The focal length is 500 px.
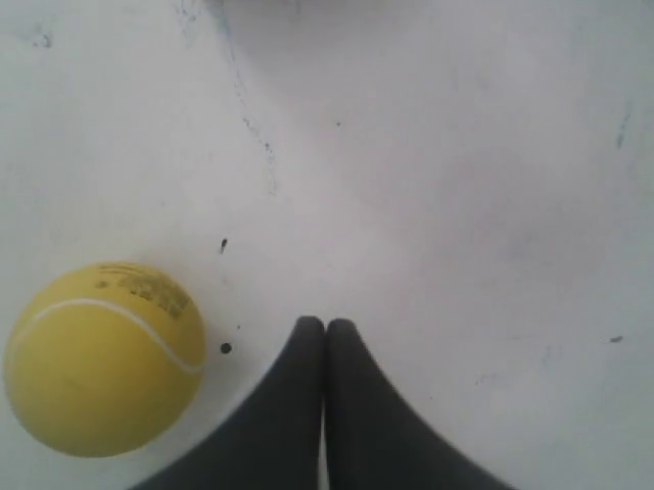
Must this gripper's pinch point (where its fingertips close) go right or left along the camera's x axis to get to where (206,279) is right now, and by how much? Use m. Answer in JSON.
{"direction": "left", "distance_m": 0.047}

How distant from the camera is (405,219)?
21.9 centimetres

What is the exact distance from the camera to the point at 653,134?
247mm

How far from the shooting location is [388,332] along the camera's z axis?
22.4 cm

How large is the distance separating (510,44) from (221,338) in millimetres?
175

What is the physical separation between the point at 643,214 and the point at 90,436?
25.6cm

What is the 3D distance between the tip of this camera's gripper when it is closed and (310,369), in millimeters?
29

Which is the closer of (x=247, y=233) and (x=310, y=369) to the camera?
(x=310, y=369)

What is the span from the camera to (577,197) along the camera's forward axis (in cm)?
24.0

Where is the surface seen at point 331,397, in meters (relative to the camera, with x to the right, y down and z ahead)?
(0.001, 0.032, 0.092)

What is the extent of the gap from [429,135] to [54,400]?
0.544ft

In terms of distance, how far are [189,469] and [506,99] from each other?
207 mm

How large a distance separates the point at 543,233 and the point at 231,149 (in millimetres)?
149

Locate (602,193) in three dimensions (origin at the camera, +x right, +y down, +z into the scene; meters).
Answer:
(0.133, -0.014, 0.244)

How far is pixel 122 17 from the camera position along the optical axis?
0.591 feet

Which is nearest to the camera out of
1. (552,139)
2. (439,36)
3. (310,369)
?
(310,369)

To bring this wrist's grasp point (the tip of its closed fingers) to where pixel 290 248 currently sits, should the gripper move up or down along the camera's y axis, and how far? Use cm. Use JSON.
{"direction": "up", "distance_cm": 2.1}

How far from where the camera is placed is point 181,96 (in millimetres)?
189

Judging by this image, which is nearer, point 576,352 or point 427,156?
point 427,156

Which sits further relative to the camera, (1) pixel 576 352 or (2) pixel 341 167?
(1) pixel 576 352

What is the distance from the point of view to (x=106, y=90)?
0.182 meters

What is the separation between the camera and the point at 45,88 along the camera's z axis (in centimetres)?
17.7

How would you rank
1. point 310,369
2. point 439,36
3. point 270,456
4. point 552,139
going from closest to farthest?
point 270,456
point 310,369
point 439,36
point 552,139

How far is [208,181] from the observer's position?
0.642 feet

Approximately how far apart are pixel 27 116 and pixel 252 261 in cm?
9.5

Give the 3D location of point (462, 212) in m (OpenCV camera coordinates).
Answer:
(0.061, -0.005, 0.226)

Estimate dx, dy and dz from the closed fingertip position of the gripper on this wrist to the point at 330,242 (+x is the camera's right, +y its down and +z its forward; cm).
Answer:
(0.3, -2.4, 9.2)
